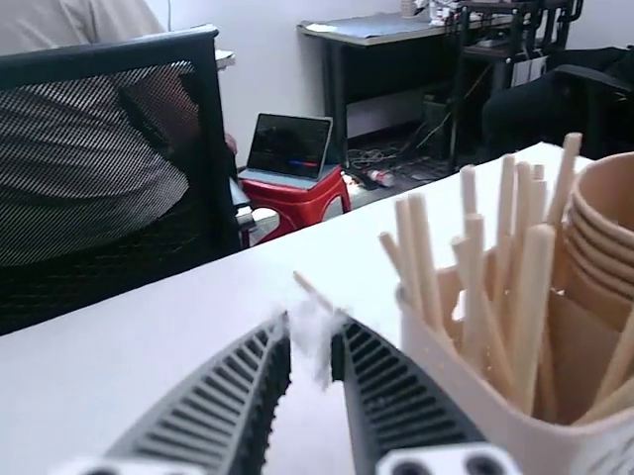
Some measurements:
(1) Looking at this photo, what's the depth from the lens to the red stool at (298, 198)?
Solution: ~131.7 centimetres.
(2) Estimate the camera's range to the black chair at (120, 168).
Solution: ~57.3 centimetres.
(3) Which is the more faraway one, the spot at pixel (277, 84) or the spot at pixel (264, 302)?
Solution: The spot at pixel (277, 84).
